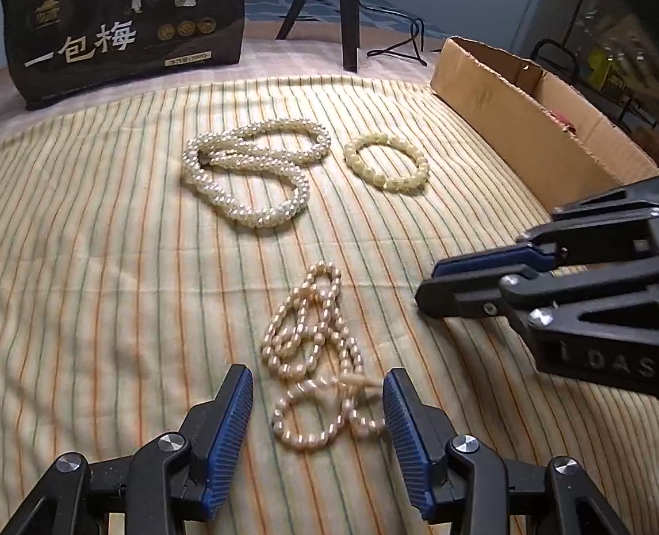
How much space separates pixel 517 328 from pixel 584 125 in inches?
14.21

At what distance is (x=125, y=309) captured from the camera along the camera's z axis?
0.128 m

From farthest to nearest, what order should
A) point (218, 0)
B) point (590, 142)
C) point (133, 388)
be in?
point (590, 142) > point (218, 0) > point (133, 388)

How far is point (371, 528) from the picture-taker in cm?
9.6

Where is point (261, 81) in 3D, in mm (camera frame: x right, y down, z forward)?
(-55, -159, 268)

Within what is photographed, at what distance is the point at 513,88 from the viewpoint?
21.6 centimetres

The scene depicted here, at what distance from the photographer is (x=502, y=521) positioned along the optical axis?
0.048 m

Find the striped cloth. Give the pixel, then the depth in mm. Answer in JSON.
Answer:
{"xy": [26, 297], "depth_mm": 119}

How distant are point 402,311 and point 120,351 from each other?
11.9cm

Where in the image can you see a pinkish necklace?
(313, 354)

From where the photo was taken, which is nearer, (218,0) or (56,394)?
(56,394)

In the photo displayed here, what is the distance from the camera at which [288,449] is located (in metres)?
0.109

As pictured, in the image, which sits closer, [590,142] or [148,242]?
[148,242]

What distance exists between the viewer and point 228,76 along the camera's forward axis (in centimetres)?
28.4

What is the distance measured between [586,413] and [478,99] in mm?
252

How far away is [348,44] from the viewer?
1.108 ft

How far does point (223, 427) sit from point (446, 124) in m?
0.285

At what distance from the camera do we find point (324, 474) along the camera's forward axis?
0.106m

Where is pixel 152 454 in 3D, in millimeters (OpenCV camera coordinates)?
(-40, 42, 65)
